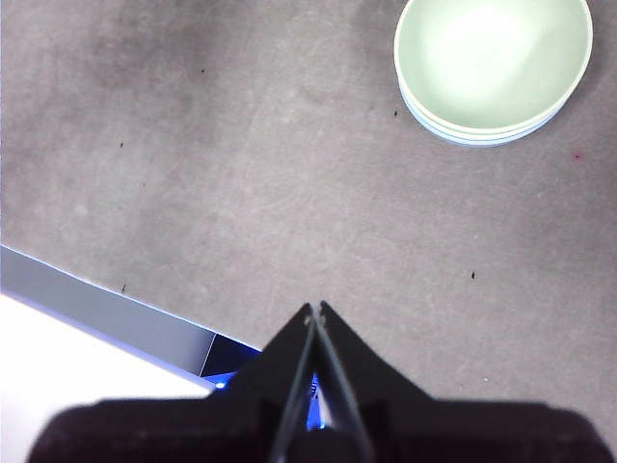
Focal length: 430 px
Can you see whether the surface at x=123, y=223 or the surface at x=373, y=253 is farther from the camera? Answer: The surface at x=123, y=223.
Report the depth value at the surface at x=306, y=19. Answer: 44.6 centimeters.
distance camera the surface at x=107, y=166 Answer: 47.8 centimeters.
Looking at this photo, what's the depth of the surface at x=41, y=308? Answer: 47.5 centimeters.
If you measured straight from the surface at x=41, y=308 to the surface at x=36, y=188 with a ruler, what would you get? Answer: 13.5 centimeters.
